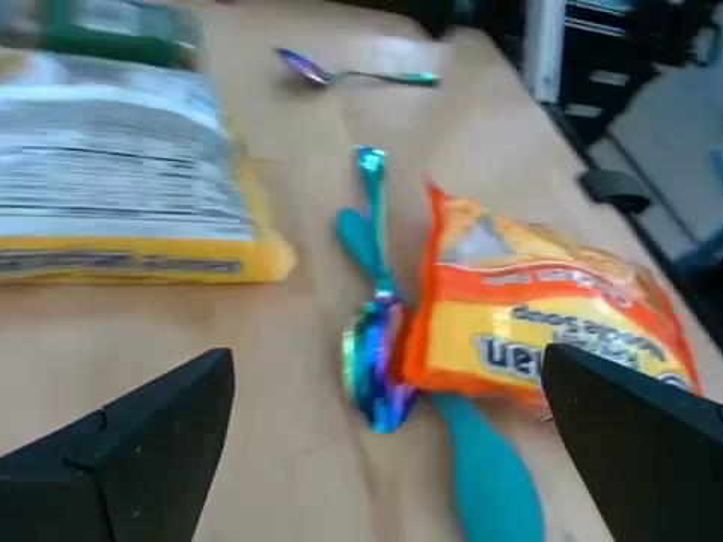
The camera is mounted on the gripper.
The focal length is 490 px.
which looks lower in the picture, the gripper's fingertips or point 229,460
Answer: Point 229,460.
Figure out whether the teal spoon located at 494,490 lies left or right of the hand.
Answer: Right.
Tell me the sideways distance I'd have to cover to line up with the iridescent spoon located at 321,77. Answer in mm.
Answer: 23 mm to the left.
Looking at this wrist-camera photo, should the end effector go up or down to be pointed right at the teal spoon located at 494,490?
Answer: Down.
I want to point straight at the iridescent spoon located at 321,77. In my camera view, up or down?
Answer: Up.
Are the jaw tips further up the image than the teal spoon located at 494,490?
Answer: Yes.
